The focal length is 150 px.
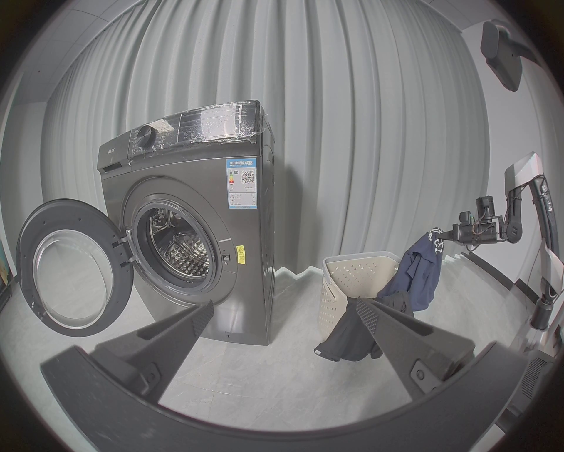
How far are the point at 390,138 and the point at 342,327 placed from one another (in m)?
1.057

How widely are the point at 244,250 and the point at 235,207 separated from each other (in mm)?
112

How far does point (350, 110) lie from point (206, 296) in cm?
109.3

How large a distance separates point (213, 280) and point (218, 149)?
0.367m

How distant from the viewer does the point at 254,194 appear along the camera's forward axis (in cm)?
33.2

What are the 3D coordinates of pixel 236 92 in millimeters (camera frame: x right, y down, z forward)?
(-243, -729, 652)

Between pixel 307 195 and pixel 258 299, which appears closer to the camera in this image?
pixel 258 299

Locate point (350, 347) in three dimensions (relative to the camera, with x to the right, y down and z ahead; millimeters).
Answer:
(237, 421, 411)

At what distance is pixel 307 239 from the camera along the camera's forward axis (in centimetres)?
96.9

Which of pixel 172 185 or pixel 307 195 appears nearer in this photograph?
pixel 172 185

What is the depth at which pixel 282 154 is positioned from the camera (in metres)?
0.827

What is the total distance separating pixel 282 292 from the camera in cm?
89.7

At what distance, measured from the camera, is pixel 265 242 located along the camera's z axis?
0.416m

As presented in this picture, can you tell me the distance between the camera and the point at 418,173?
0.788 m

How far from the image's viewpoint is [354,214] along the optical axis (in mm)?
933

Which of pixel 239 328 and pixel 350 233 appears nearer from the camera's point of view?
pixel 239 328

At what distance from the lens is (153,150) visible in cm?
28.6

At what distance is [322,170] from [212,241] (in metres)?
0.754

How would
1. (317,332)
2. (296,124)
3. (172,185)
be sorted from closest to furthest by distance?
(172,185) < (317,332) < (296,124)

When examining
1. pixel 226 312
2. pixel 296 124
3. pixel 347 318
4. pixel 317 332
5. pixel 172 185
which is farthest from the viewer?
pixel 296 124

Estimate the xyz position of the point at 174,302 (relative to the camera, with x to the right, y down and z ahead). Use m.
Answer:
(-0.412, 0.299, 0.476)

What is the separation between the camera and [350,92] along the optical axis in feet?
2.063

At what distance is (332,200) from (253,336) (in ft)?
2.677
